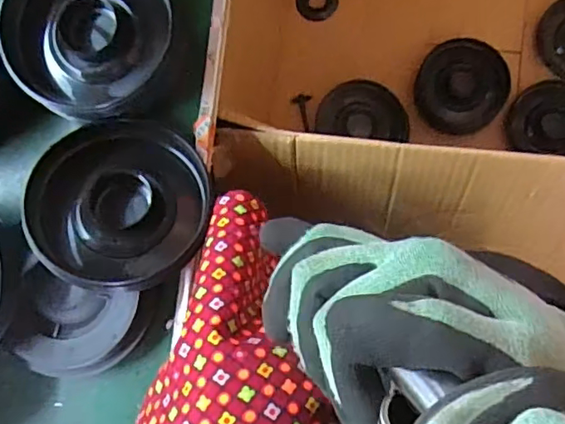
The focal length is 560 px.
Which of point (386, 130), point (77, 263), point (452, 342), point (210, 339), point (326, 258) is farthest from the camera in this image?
point (386, 130)

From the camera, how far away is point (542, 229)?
1.702 feet

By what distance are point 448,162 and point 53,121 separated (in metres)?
0.308

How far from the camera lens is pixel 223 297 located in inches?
12.61

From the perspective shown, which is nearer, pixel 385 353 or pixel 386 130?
pixel 385 353

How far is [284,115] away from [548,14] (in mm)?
412

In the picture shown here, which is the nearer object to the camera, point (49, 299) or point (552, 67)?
point (49, 299)

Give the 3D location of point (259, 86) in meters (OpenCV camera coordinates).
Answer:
(-0.033, -0.183, 0.815)

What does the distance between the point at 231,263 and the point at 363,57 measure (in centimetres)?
59.0

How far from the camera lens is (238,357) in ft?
0.969

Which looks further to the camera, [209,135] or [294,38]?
[294,38]

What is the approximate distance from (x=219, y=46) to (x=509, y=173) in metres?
0.253

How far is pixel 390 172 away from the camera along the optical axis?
1.518 feet

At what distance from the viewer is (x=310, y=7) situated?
0.841 metres

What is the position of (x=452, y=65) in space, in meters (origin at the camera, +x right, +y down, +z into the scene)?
(0.236, -0.203, 0.767)

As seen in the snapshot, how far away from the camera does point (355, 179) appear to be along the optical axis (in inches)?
18.73

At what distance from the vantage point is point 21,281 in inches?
15.89

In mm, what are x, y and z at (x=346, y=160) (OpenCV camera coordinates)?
(53, -42, 461)

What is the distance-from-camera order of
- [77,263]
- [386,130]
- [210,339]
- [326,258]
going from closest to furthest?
1. [326,258]
2. [210,339]
3. [77,263]
4. [386,130]

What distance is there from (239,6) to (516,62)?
416mm

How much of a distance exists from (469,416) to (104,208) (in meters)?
0.314

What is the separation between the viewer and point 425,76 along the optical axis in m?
0.786

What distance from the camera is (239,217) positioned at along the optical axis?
366 mm
